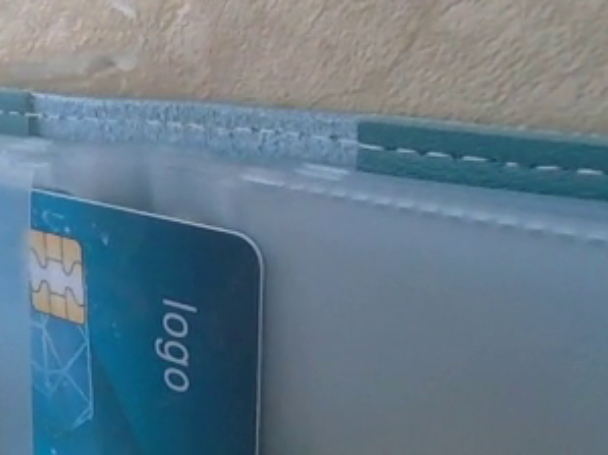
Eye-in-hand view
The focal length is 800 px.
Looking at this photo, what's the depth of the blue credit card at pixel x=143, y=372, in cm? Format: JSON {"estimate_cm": 9.6}
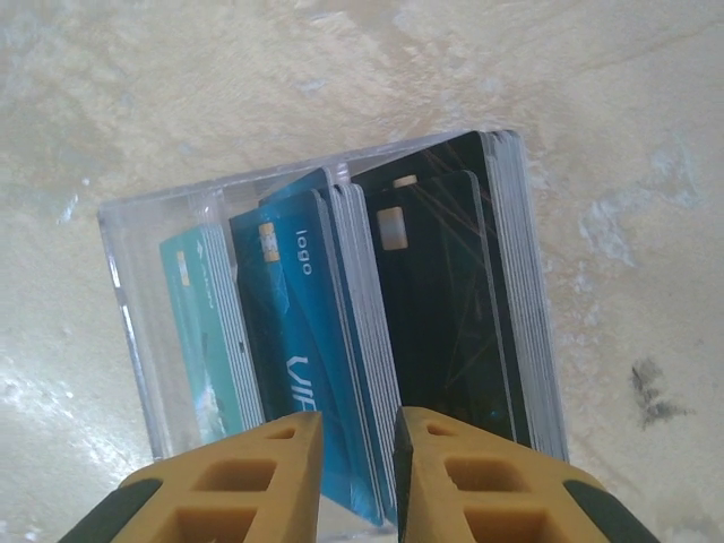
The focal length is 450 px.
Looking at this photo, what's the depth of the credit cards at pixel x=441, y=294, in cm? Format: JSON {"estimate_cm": 11.0}
